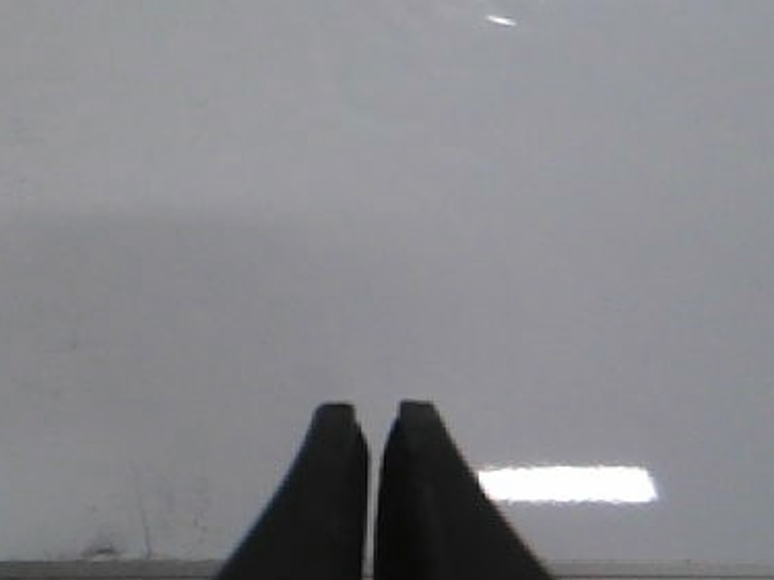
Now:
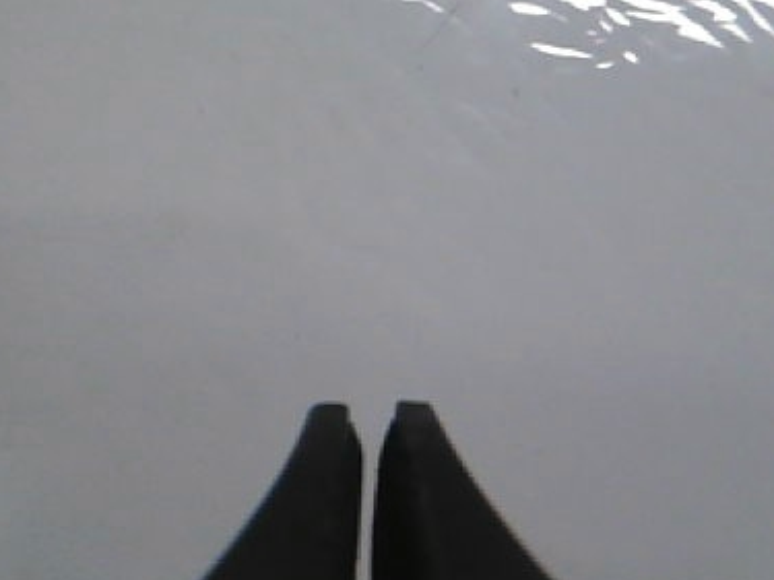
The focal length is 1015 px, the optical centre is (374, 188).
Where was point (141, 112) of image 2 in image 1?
[163, 19]
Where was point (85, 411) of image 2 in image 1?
[144, 313]
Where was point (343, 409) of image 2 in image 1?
on the gripper
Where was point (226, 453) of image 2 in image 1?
[285, 338]
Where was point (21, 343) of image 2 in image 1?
[75, 254]
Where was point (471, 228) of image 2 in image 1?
[505, 91]
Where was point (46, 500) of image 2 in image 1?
[117, 401]
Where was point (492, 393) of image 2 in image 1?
[544, 251]
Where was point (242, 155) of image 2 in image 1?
[267, 48]
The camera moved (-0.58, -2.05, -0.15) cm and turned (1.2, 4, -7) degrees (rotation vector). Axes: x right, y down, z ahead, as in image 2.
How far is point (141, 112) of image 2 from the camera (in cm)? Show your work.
Same point in image 1: (163, 19)
Lens distortion: small
Corrected for the turn = (163, 19) rotated by (-1.2, -4, 7) degrees = (110, 9)
Shift in y = 9 - 112 = -103 px
Pixels from centre = 9 - 188 = -179 px
Depth = (focal length × move down - pixels from centre × move ahead) / shift = (1015 × (-2.05) - (-179) × (-0.15)) / (-103) = (-2080.75 - 26.85) / (-103) = -2107.6 / (-103) = 20.5 cm
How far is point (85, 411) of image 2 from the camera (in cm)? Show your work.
Same point in image 1: (144, 313)
Lens distortion: small
Corrected for the turn = (144, 313) rotated by (-1.2, -4, 7) degrees = (52, 303)
Shift in y = 303 - 411 = -108 px
Pixels from centre = 303 - 188 = 115 px
Depth = (focal length × move down - pixels from centre × move ahead) / shift = (1015 × (-2.05) - 115 × (-0.15)) / (-108) = (-2080.75 - (-17.25)) / (-108) = -2063.5 / (-108) = 19.1 cm
